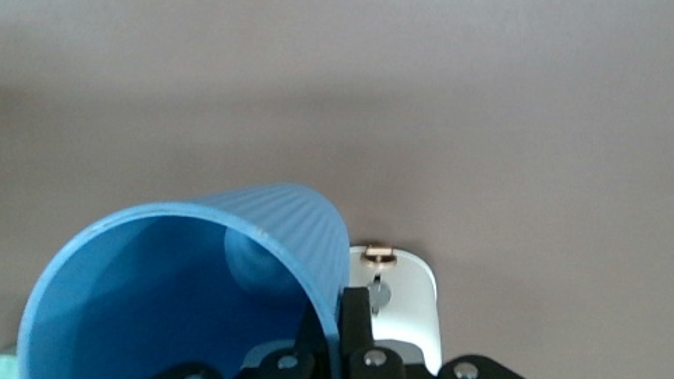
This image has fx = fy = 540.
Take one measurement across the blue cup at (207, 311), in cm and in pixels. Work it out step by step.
Physical size ≈ 7.9 cm
Endpoints: (27, 304), (335, 317)
Size in the image = sqrt((335 - 27)^2 + (317 - 304)^2) = 308 px
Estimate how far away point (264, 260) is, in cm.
23.2
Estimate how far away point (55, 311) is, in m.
0.14
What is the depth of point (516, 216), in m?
0.60
